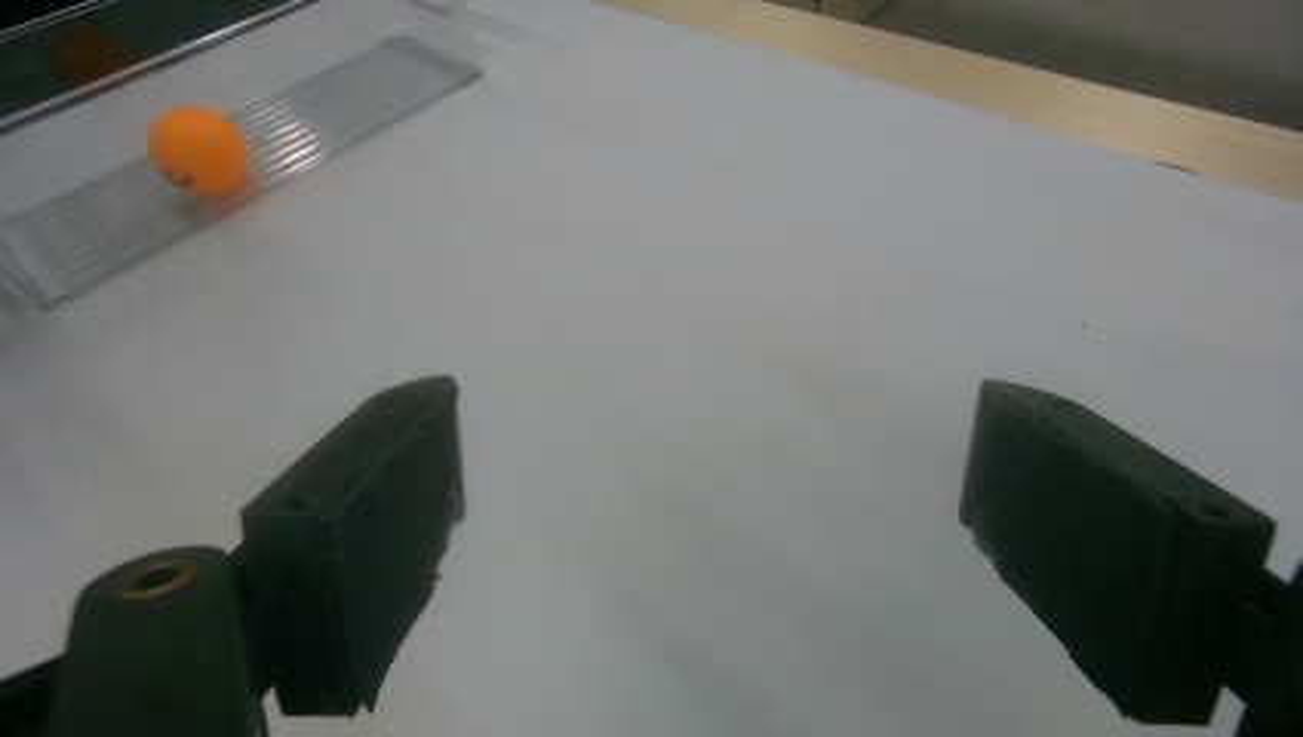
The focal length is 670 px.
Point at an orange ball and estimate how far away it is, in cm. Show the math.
Location: (198, 139)
Edge pixels: (181, 186), (217, 115)
Apparent size = √((217 - 181)² + (186 - 115)²) = 80 px
True size ≈ 3.8 cm
Distance = focal length · true size / apparent size = 670 · 3.8 / 80 = 31.8 cm
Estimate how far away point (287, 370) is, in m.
0.260
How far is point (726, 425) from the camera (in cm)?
22.7
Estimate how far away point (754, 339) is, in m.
0.251
